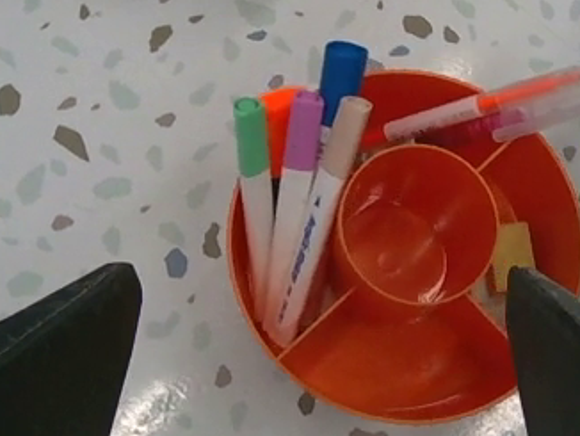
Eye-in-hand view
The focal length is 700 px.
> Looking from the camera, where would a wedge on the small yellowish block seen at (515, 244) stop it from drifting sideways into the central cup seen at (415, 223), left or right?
Left
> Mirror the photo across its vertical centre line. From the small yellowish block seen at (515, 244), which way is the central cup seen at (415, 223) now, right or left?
Right
